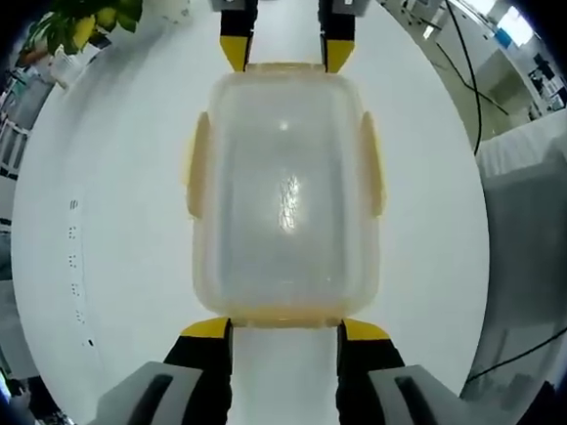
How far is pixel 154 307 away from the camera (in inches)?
6.61

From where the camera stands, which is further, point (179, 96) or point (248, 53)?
point (179, 96)

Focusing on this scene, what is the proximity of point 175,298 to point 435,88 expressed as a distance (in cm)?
45.3

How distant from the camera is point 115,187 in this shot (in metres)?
0.190

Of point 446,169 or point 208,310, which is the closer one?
point 208,310

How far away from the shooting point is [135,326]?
0.535 ft

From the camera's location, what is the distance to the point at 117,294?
169mm

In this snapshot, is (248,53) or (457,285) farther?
(457,285)

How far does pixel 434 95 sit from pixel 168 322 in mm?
459

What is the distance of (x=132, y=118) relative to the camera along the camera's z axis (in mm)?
207

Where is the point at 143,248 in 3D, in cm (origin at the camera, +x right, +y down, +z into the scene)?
(-14.7, 3.5, 17.8)

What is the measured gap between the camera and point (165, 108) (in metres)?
0.207

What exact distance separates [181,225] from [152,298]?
0.282 ft

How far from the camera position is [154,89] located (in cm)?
21.5

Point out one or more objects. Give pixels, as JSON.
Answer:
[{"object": "white desk", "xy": [105, 217]}]

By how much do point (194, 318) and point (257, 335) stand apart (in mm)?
64

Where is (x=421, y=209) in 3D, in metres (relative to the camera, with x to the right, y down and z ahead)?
(0.147, -0.005, 0.185)

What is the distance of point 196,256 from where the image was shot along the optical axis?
0.176 metres
